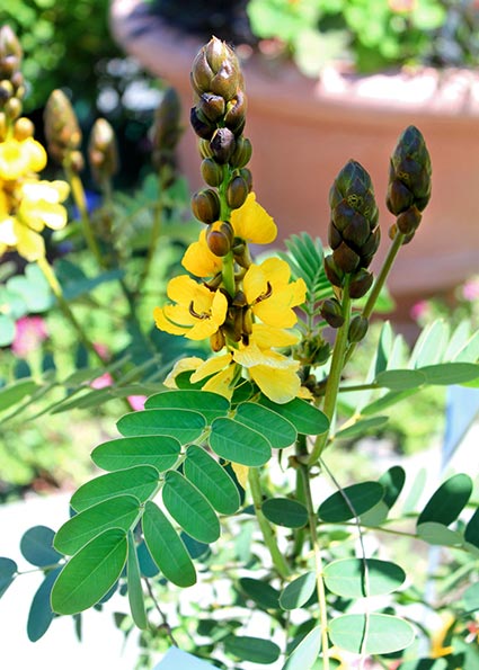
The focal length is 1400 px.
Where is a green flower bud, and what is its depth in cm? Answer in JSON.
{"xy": [61, 127], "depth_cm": 91.1}
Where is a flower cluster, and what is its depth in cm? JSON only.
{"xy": [225, 255], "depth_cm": 55.5}
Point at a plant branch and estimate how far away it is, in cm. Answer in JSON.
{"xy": [266, 525], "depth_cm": 64.3}
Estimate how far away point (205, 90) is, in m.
0.54
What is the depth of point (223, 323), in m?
0.58
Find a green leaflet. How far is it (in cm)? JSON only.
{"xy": [135, 586], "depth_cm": 55.0}
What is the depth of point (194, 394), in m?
0.58
